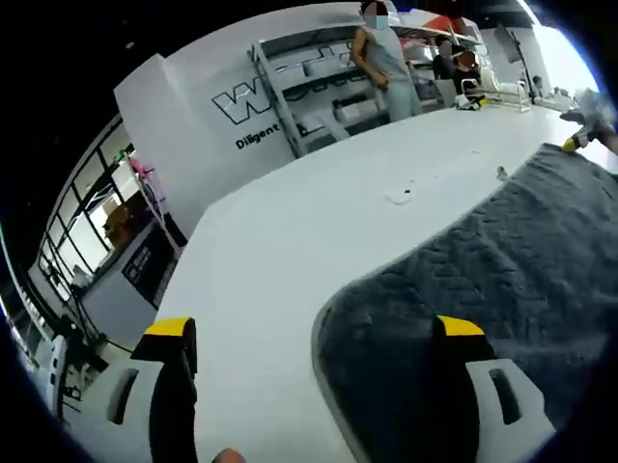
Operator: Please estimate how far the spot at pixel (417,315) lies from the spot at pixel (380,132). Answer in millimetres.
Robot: Just about 771 mm.
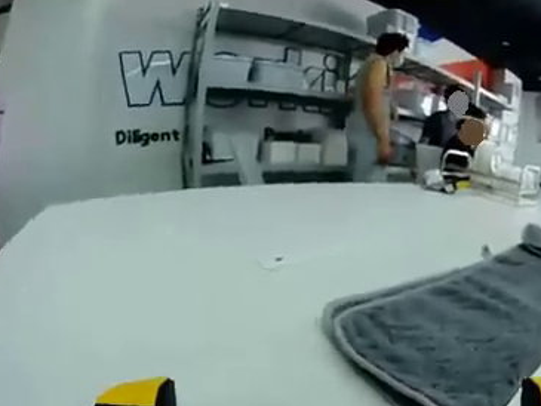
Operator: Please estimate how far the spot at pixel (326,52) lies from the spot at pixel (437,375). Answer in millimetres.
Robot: Just about 3184 mm.
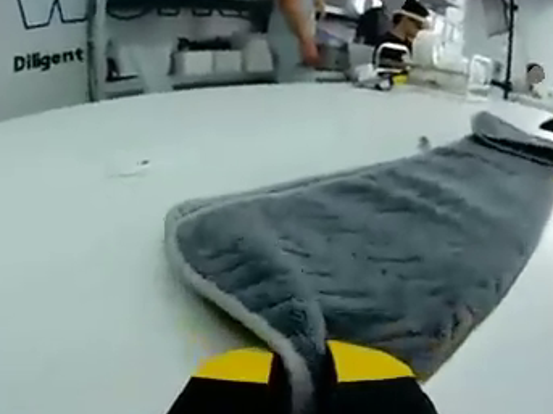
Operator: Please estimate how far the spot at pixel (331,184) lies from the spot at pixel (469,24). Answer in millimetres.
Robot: Just about 5787 mm.
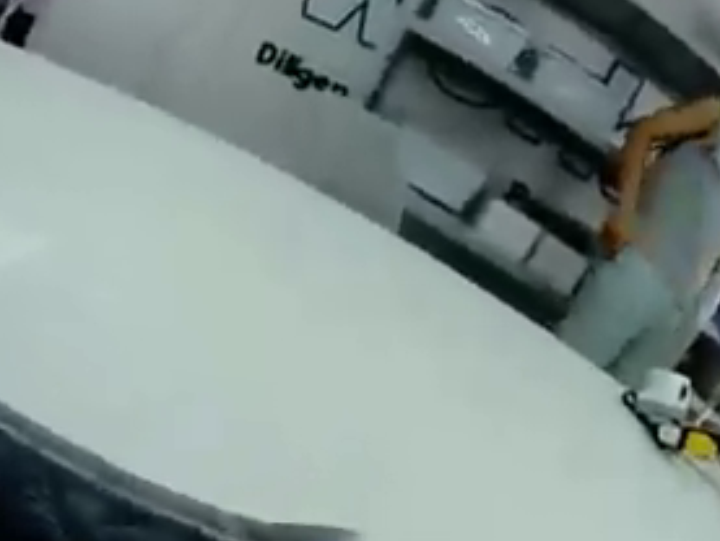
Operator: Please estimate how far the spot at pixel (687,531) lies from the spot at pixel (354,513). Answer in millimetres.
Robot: Just about 422 mm.
